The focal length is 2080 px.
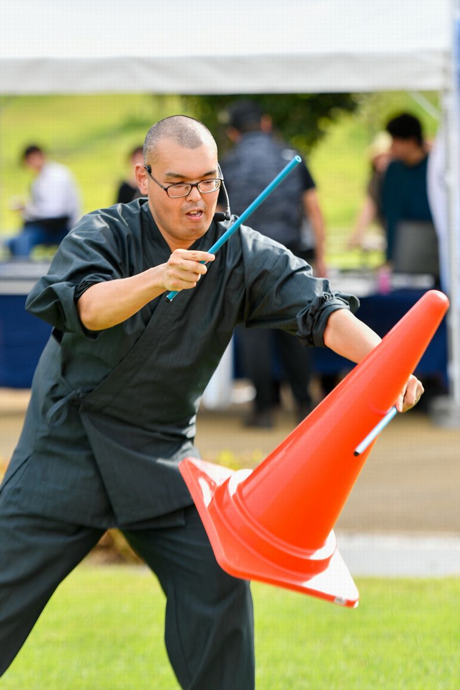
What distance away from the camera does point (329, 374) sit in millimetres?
15172

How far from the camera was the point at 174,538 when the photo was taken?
5.18m

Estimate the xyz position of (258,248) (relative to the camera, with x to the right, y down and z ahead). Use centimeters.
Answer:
(7, -24, 511)

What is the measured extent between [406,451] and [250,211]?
339 inches

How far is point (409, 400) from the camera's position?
14.8 feet

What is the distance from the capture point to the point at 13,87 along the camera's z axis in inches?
544

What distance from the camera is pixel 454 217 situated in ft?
44.9

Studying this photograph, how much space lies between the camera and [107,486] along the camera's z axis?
5.12m

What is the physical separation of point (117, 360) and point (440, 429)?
9.48 meters

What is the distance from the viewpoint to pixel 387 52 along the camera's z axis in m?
13.2

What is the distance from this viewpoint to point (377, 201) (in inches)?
683

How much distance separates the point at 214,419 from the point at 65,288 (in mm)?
10566

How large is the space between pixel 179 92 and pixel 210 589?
8.88m

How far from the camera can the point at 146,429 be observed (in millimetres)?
5227

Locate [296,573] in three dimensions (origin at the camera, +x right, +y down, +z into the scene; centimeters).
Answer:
(14, 48, 441)

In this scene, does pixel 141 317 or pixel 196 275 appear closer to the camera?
pixel 196 275

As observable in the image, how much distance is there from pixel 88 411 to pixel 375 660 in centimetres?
194

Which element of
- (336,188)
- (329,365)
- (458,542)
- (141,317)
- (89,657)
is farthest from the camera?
(336,188)

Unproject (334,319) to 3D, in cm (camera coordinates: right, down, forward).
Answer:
(24, -6, 475)

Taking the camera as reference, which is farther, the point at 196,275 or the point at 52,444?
the point at 52,444

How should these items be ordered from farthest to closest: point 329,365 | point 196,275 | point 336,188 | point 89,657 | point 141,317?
point 336,188 → point 329,365 → point 89,657 → point 141,317 → point 196,275

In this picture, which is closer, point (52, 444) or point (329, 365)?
point (52, 444)

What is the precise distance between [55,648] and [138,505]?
2.07 meters
